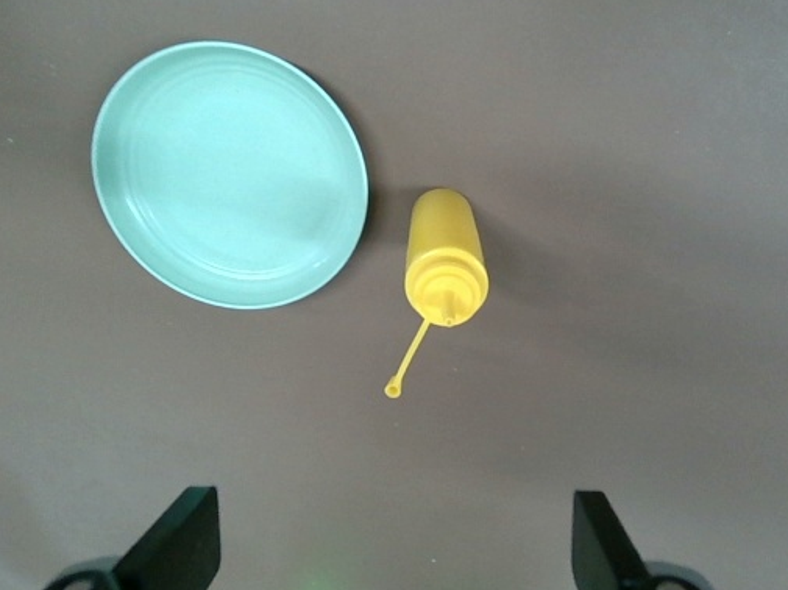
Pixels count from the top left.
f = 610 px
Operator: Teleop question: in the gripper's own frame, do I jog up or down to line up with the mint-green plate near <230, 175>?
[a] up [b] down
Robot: a
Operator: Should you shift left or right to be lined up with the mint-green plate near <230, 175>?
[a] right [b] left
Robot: b
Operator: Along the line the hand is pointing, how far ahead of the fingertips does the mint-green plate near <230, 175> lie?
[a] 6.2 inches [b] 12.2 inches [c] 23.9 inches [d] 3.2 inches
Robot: b
